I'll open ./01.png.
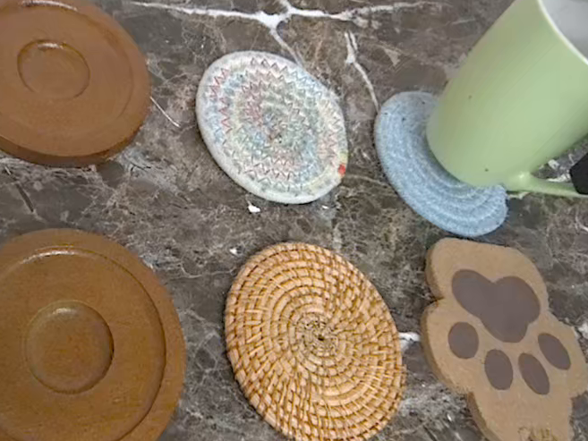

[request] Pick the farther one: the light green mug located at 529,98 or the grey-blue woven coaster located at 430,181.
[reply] My answer is the grey-blue woven coaster.
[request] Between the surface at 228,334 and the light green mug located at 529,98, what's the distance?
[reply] The distance is about 20.7 cm.
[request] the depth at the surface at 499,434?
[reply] That's 36.0 cm.
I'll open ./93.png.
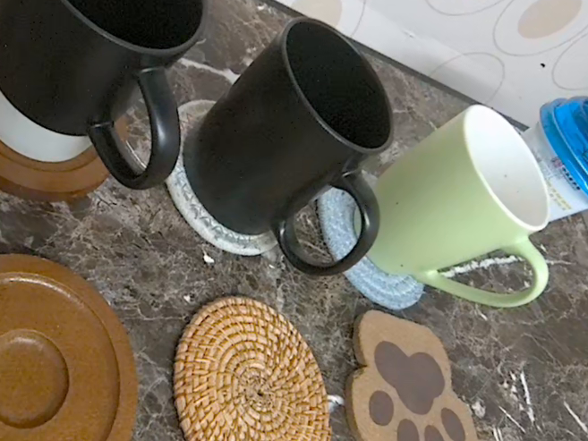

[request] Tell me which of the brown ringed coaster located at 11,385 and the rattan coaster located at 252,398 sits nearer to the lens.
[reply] The brown ringed coaster is in front.
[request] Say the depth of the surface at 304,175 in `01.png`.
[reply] Roughly 37.4 cm.
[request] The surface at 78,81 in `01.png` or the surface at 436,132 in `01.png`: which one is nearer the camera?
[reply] The surface at 78,81 in `01.png` is nearer the lens.
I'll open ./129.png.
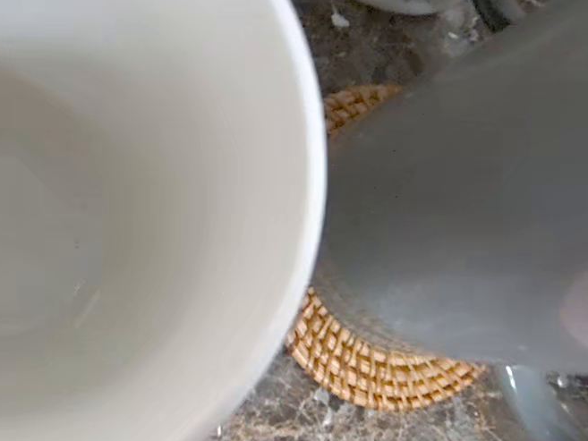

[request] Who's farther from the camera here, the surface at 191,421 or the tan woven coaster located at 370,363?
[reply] The tan woven coaster located at 370,363 sits farther back.
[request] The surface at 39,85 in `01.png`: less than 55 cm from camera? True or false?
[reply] true
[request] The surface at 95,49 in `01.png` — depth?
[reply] Looks like 33.8 cm.
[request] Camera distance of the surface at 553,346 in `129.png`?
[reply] The camera is 13.7 cm from the surface at 553,346 in `129.png`.
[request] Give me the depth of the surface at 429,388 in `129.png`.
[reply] Roughly 21.9 cm.
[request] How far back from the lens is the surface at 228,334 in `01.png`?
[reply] I'd estimate 30.6 cm.
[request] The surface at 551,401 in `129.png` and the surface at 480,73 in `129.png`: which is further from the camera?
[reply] That would be the surface at 551,401 in `129.png`.
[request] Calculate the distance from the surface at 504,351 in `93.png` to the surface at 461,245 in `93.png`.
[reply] Roughly 16.3 cm in a straight line.
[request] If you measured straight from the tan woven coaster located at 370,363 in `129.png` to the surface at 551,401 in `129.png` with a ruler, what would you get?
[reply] approx 5.2 cm
